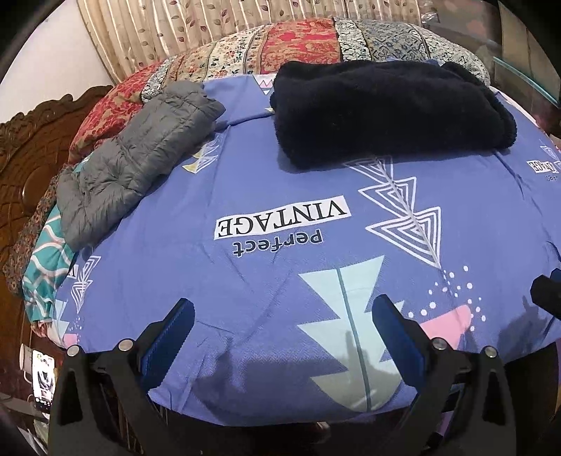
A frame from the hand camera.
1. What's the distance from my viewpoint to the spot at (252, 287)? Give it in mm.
about 217 mm
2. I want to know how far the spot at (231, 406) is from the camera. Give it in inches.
about 6 in
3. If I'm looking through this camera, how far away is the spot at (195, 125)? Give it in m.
about 0.39 m
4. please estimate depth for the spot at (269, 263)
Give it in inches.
about 9 in
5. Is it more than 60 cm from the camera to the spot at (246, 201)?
nope
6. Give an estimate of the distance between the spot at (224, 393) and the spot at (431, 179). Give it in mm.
about 357 mm
